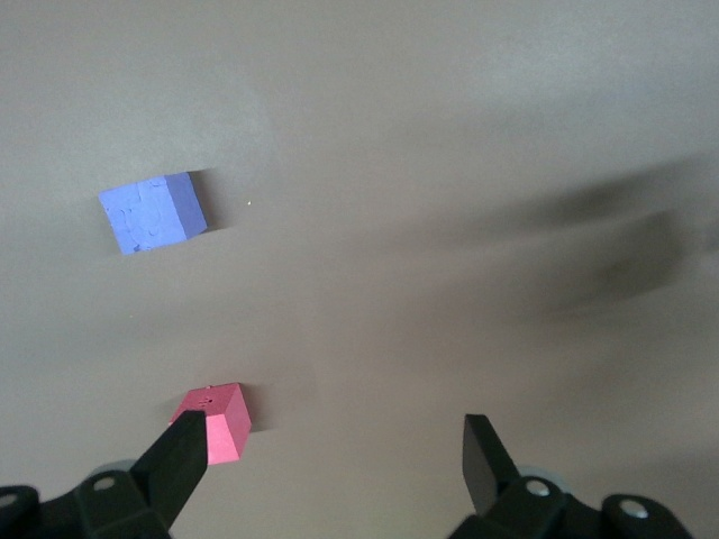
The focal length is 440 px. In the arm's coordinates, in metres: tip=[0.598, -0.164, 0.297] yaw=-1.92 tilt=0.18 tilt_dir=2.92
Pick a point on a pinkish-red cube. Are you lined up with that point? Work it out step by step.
Pinkish-red cube: pixel (219, 418)
Spot straight below the gripper: (346, 258)
Error right in the image ≈ -0.134 m
Error up in the image ≈ -0.152 m
Image right, in the arm's axes = (cos(yaw), sin(yaw)) = (cos(-1.92), sin(-1.92)) = (-0.342, -0.940)
Image up, in the arm's axes = (-sin(yaw), cos(yaw)) = (0.940, -0.342)
Move = error right * image right + error up * image up = -0.134 * (-0.342, -0.940) + (-0.152) * (0.940, -0.342) = (-0.097, 0.178) m
Goal = tip + move = (0.598, -0.164) + (-0.097, 0.178) = (0.501, 0.014) m
Distance to move = sqrt((-0.097)^2 + 0.178^2) = 0.203 m
Lined up (within 0.02 m)? 0.203 >= 0.02, so no
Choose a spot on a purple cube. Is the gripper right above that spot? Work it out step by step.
Purple cube: pixel (152, 212)
Spot straight below the gripper: (346, 258)
Error right in the image ≈ -0.167 m
Error up in the image ≈ 0.059 m
Image right, in the arm's axes = (cos(yaw), sin(yaw)) = (cos(-1.92), sin(-1.92)) = (-0.342, -0.940)
Image up, in the arm's axes = (-sin(yaw), cos(yaw)) = (0.940, -0.342)
Move = error right * image right + error up * image up = -0.167 * (-0.342, -0.940) + 0.059 * (0.940, -0.342) = (0.113, 0.137) m
Goal = tip + move = (0.598, -0.164) + (0.113, 0.137) = (0.711, -0.027) m
Distance to move = sqrt(0.113^2 + 0.137^2) = 0.178 m
Lined up (within 0.02 m)? 0.178 >= 0.02, so no
